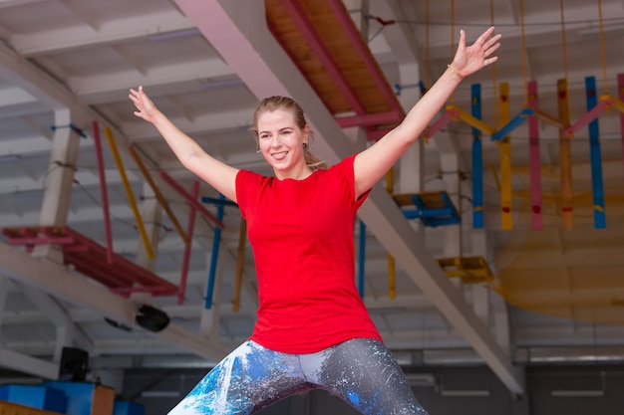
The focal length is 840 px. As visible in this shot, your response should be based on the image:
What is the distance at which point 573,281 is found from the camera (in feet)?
24.0

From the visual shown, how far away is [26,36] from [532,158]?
232 inches

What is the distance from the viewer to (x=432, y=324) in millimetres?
16562

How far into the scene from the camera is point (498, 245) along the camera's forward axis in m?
13.6

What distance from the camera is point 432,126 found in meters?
8.40

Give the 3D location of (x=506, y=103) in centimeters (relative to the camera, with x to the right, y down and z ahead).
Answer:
(214, -115, 927)

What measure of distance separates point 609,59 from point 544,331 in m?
7.71

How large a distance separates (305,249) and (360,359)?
0.30 metres

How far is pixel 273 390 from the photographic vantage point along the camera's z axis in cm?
200

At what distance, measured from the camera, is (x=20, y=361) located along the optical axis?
596 inches

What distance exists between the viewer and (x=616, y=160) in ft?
34.2

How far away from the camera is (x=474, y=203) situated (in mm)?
9500

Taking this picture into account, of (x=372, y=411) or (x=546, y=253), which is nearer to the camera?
(x=372, y=411)

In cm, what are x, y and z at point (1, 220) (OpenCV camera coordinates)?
(-528, 22, 1433)

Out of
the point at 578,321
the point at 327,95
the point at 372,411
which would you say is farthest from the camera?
the point at 578,321

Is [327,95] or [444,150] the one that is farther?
[444,150]

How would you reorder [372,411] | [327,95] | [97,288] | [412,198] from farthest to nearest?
[97,288] → [412,198] → [327,95] → [372,411]

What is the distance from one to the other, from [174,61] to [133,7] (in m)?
1.07

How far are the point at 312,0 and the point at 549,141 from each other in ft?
21.8

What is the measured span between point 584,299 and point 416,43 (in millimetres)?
3586

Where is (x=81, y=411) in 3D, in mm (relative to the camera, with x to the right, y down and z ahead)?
(-3173, 2810, 11586)

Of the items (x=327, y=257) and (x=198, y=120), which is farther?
(x=198, y=120)

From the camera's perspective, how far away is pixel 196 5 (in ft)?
15.4
